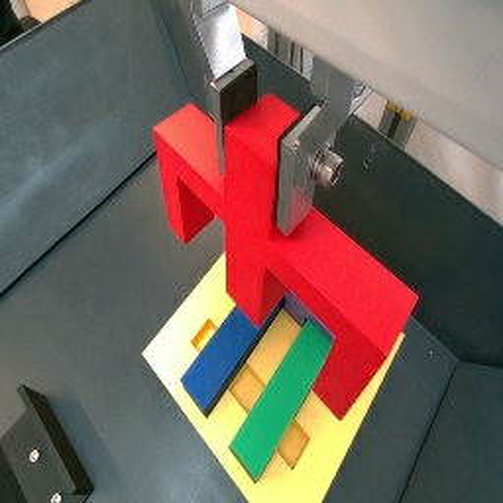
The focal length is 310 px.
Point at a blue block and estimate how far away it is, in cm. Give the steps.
Position in the image: (215, 368)
Edges: (212, 337), (244, 359)
Span in pixels = sqrt((244 - 212)^2 + (359 - 337)^2) = 39 px
True span: about 4.1 cm
Depth = focal length * true span / span in pixels = 310 * 4.1 / 39 = 32.6 cm
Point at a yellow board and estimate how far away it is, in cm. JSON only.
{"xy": [317, 445], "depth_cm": 33.2}
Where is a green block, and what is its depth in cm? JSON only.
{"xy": [260, 437], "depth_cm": 31.0}
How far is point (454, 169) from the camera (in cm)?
57.3
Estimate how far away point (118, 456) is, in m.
0.38
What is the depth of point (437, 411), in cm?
39.8
